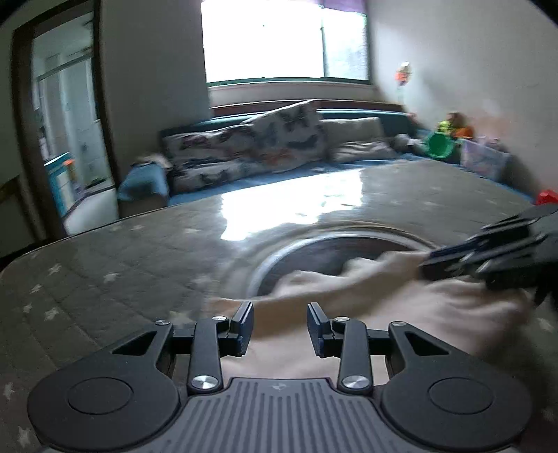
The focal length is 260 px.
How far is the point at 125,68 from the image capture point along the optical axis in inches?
49.33

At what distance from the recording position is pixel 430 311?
197mm

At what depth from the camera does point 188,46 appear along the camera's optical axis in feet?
4.50

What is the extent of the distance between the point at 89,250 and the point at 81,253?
17 millimetres

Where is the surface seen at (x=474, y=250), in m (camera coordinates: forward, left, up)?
(0.188, -0.176, -0.004)

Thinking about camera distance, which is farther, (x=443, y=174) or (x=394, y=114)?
(x=394, y=114)

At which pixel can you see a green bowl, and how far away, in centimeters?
(441, 145), 179.7 centimeters

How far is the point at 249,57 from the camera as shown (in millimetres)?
2123

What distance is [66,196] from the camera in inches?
89.10

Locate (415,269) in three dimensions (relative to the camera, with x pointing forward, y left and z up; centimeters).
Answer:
(24.8, -14.3, -2.4)

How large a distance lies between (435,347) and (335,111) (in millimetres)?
2256

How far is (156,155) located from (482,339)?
1764 mm

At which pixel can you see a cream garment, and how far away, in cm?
(401, 314), 20.6 cm

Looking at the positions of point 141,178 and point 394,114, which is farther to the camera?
point 394,114

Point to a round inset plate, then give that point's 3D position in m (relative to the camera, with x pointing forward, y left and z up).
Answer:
[314,251], at (0.319, -0.041, -0.006)

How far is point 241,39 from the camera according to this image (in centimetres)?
198.8

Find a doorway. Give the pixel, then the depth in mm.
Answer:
[69, 139], 2659 mm

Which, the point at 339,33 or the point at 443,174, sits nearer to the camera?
the point at 443,174

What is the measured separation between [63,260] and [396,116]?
2.62m

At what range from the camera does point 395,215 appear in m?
0.39

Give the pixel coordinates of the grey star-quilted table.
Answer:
[104, 279]

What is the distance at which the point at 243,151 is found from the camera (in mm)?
1626
